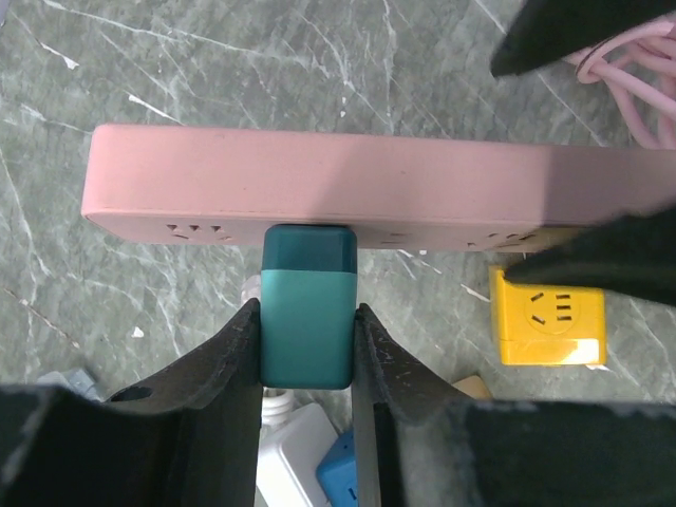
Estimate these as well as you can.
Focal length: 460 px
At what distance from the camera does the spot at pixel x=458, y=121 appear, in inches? 13.2
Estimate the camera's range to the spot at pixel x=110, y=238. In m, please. 0.406
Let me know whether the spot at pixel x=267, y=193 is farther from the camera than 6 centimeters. Yes.
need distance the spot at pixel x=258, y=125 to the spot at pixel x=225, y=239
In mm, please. 246
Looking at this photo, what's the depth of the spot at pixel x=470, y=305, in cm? 33.7
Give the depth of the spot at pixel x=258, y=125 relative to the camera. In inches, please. 14.6
